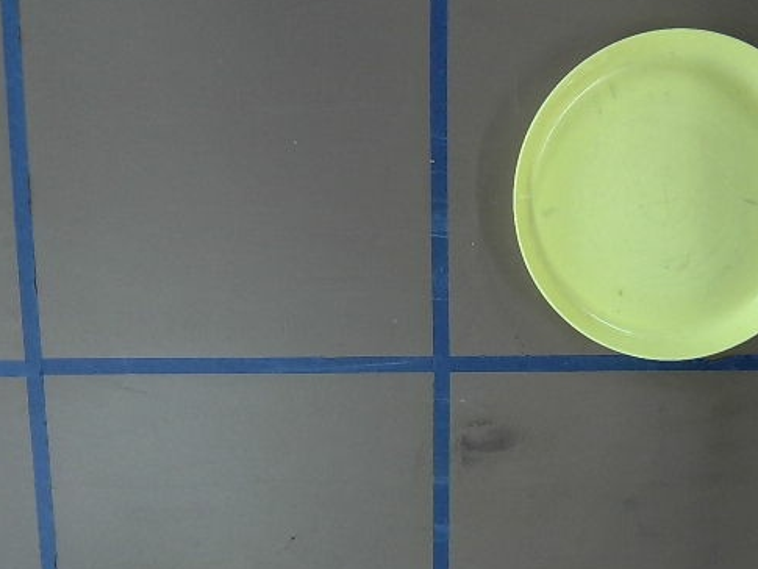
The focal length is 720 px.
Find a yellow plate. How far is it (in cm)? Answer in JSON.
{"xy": [677, 191], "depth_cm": 42.6}
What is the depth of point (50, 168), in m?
0.42
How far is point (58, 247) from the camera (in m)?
0.42
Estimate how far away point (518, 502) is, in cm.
45.3
